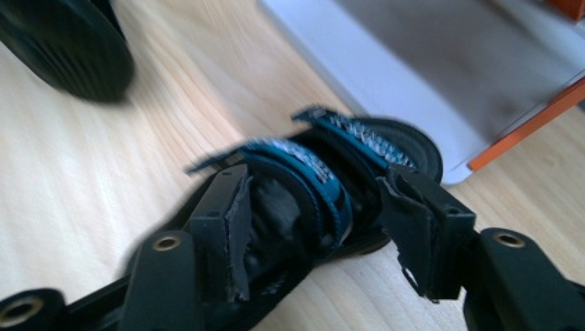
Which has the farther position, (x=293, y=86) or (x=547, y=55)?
(x=547, y=55)

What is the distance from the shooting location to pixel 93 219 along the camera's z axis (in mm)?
176

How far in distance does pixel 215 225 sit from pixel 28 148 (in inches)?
7.71

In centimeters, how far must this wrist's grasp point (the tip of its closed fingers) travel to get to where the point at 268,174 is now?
1.8

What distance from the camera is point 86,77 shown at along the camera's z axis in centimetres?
18.6

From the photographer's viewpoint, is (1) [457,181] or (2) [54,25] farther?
(1) [457,181]

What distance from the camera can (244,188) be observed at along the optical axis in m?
0.09

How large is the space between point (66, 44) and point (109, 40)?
2.4 centimetres

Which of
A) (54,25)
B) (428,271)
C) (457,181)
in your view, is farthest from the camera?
(457,181)

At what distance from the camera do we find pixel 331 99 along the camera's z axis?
23.3 cm

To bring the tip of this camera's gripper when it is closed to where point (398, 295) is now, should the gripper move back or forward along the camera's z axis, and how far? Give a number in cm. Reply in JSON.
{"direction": "forward", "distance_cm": 6.4}

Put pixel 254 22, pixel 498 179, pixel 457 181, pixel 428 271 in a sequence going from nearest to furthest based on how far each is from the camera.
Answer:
pixel 428 271 → pixel 457 181 → pixel 498 179 → pixel 254 22

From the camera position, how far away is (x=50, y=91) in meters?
0.21

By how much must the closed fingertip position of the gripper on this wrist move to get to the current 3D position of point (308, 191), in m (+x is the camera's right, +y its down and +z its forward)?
(-0.002, 0.004, 0.010)

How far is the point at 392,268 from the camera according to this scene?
0.599 ft

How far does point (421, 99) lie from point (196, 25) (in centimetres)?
19.4

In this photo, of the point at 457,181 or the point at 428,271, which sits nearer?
the point at 428,271

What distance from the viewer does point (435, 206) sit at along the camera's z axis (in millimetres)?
73

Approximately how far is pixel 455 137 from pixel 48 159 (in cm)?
27.5

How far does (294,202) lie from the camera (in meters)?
0.13

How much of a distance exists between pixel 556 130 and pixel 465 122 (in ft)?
0.29

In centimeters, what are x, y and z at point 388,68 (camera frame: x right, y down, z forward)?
(7.8, -7.9, 24.2)

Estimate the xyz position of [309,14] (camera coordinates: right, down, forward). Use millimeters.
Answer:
(16, -132, 262)

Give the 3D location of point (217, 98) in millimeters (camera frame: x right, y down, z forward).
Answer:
(-55, -49, 222)

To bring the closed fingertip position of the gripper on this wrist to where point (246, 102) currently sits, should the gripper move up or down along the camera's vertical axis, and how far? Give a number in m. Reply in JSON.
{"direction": "up", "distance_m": 0.053}

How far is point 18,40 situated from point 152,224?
5.36 inches

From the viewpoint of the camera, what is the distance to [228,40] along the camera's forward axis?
24.9 cm
